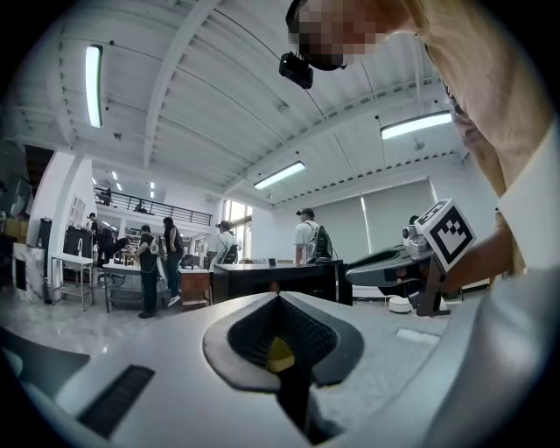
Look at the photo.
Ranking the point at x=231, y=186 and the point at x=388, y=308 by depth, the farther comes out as the point at x=231, y=186.
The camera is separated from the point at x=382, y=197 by 2.81 meters.
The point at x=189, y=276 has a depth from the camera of 2.27 meters.
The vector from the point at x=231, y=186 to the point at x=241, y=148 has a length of 1.10 meters.
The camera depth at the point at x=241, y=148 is 2.08 meters.
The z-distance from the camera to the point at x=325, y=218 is 3.68 meters.
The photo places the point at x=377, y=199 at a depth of 2.89 meters.
